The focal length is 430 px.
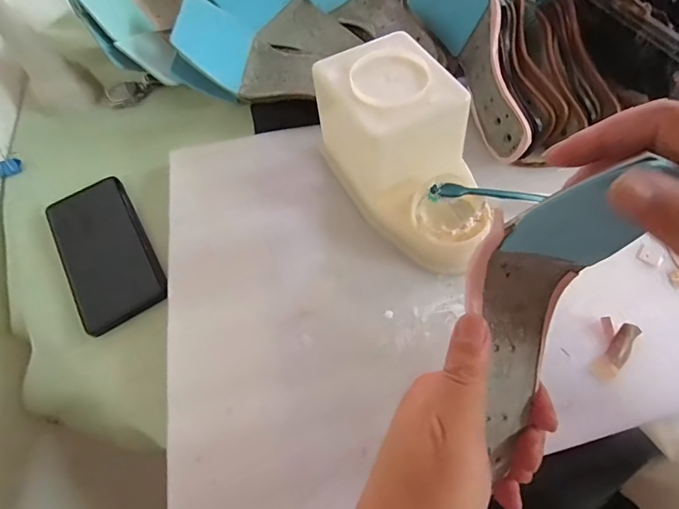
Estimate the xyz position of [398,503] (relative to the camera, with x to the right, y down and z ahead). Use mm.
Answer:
(27, 110, 195)

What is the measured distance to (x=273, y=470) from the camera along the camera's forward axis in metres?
0.324

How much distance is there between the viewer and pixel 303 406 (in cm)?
34.3

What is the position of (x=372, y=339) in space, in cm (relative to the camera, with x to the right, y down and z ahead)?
(2.9, 7.0, 36.0)

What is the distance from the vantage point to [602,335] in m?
0.330

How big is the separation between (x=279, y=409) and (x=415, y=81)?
0.285 meters

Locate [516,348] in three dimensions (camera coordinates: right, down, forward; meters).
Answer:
(0.099, 0.052, 0.233)

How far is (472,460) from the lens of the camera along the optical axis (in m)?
0.188

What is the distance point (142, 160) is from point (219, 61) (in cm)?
14.0

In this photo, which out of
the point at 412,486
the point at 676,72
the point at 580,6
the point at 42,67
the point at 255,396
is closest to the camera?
the point at 412,486

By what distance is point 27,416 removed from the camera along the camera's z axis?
502 mm

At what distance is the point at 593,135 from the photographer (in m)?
0.184

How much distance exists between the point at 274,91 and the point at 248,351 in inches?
11.44

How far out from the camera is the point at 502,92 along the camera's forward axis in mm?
415

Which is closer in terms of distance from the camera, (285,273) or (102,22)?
(285,273)

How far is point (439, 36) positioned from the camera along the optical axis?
1.622 feet

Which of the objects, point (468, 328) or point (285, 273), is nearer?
point (468, 328)

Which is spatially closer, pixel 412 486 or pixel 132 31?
pixel 412 486

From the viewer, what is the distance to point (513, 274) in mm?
235

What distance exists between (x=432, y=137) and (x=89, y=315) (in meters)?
0.346

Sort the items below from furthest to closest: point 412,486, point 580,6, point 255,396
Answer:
point 580,6, point 255,396, point 412,486

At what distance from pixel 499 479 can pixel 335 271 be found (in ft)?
0.694

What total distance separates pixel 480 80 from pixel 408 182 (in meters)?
0.172
